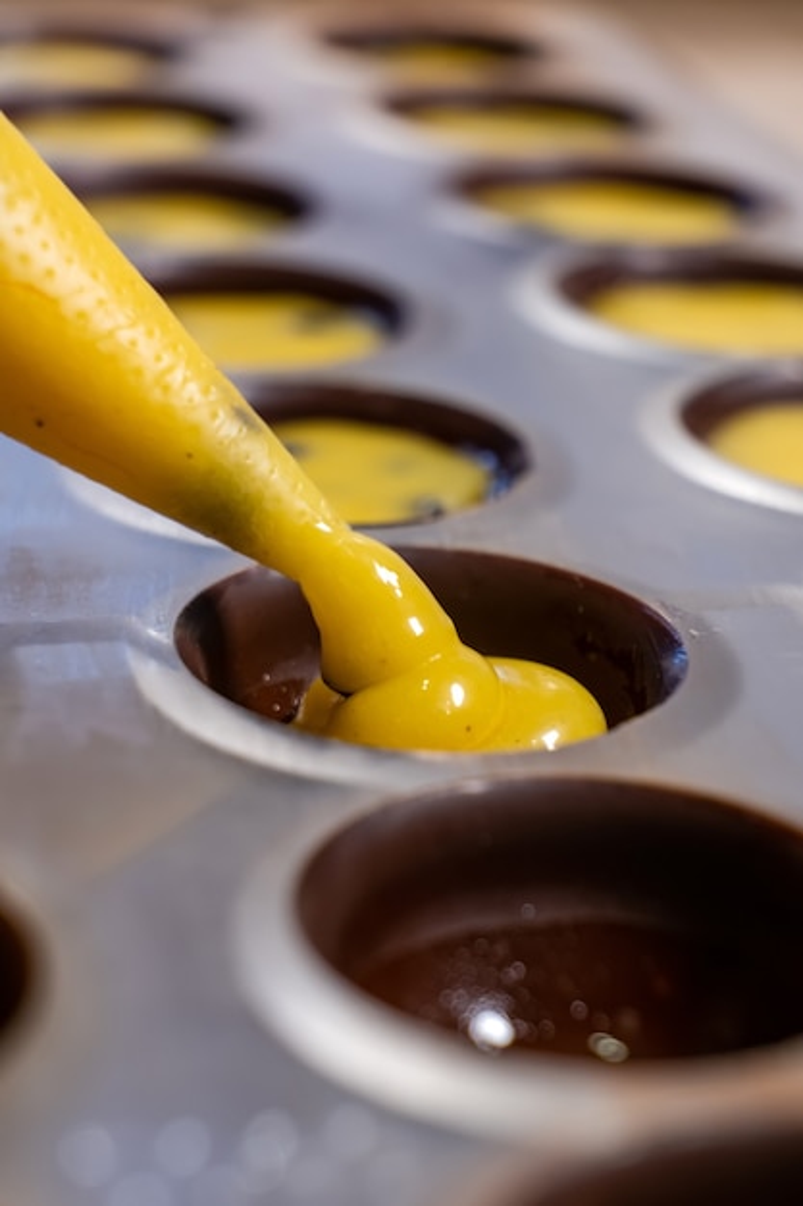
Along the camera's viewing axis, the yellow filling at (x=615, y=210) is 28.0 centimetres out.
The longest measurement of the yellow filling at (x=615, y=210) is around 2.6 centimetres.
